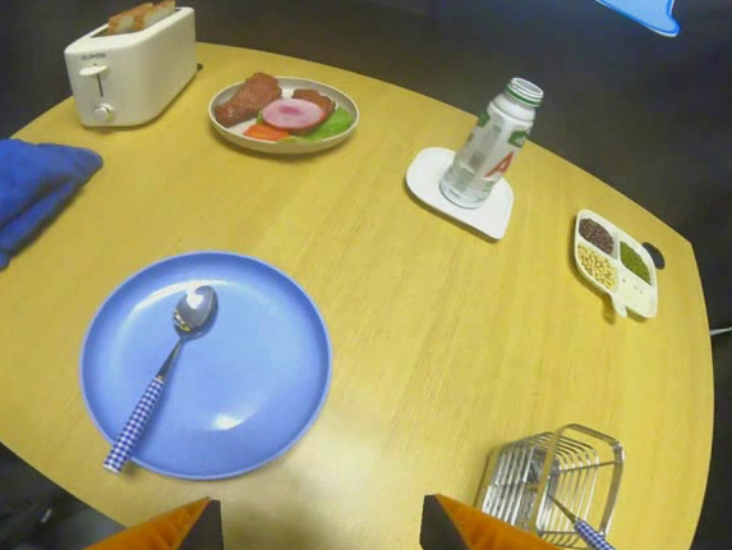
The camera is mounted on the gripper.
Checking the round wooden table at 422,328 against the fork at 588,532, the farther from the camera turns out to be the round wooden table.
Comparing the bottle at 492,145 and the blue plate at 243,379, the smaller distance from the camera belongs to the blue plate.
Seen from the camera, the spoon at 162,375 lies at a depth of 28.2cm.
